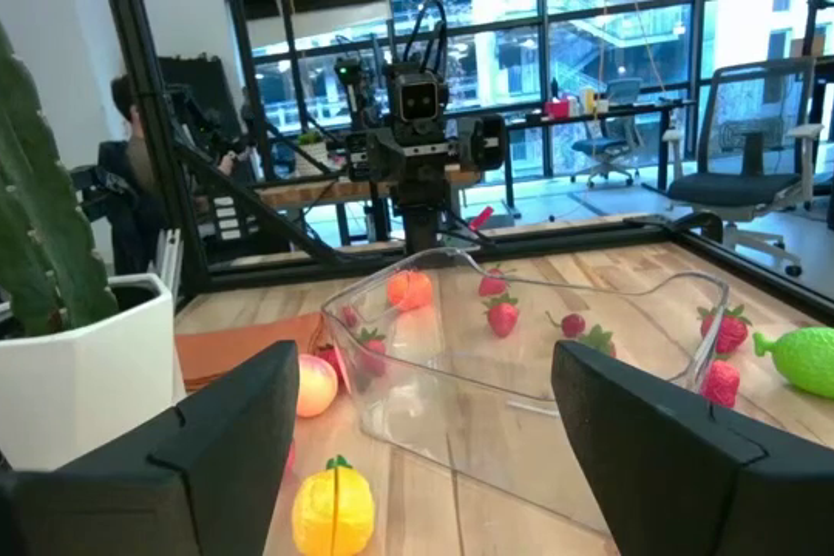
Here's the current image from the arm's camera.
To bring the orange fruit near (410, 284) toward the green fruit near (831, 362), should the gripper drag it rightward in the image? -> yes
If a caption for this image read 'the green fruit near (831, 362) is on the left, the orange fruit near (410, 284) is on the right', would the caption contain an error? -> yes
